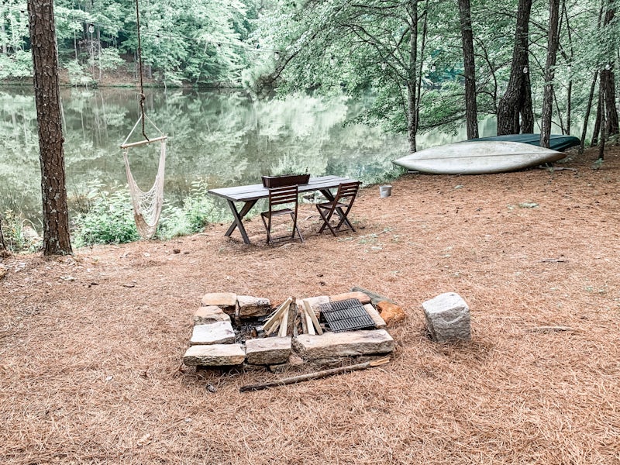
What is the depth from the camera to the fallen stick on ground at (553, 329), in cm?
272.1
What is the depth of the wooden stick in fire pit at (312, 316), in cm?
285.9
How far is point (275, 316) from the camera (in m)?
2.840
